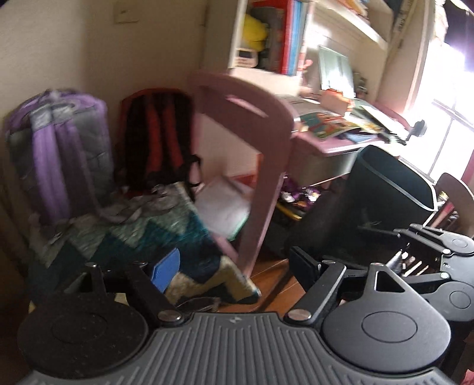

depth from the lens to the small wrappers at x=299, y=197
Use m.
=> Its depth is about 0.98 meters.
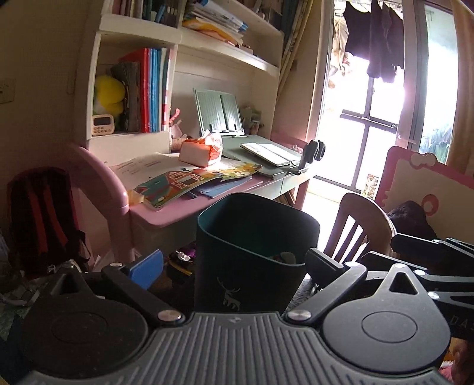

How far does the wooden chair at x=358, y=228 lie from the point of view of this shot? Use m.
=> Its depth is about 0.57 meters.
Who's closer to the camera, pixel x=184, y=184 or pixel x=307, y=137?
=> The closer one is pixel x=184, y=184.
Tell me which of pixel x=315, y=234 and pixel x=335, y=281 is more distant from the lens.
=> That's pixel x=315, y=234.
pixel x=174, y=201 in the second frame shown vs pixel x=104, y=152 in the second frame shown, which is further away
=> It's pixel x=104, y=152 in the second frame shown.
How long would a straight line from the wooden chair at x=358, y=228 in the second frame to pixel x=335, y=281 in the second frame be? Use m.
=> That's roughly 0.59 meters.
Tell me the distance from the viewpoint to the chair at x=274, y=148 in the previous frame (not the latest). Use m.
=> Roughly 0.47 meters.
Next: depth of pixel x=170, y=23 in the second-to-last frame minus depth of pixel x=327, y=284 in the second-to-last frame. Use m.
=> Approximately 0.46 meters.
